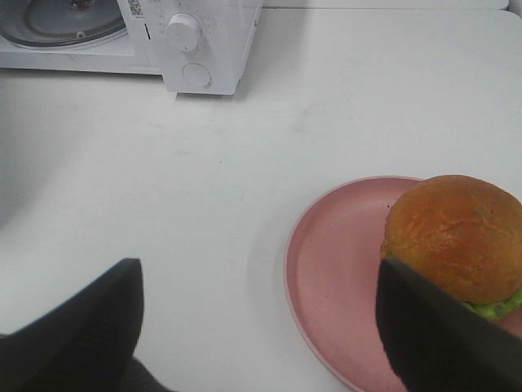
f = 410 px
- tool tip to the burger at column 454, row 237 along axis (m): 0.148
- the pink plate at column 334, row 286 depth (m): 0.364
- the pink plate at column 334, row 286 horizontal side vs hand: right
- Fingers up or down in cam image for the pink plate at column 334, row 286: down
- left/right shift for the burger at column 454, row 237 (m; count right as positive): 0.137
